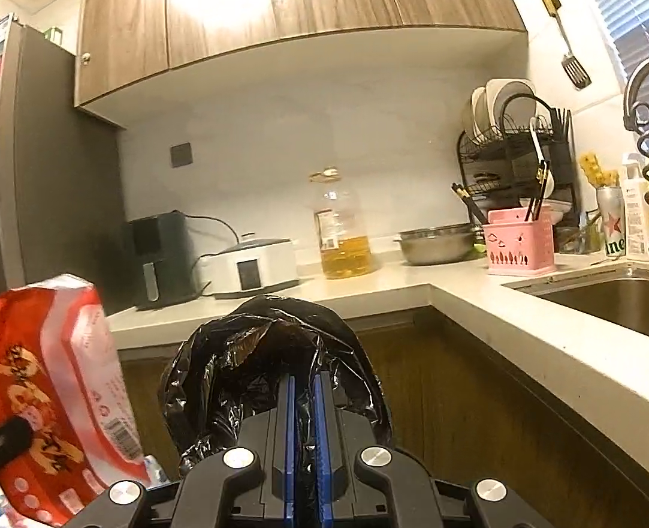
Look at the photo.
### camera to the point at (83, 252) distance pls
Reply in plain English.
It's 100.5 cm away.

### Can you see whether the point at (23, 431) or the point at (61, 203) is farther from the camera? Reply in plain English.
My answer is the point at (61, 203).

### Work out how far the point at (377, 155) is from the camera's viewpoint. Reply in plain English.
Looks like 131.2 cm.

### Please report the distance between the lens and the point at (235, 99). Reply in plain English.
Looks like 129.9 cm.

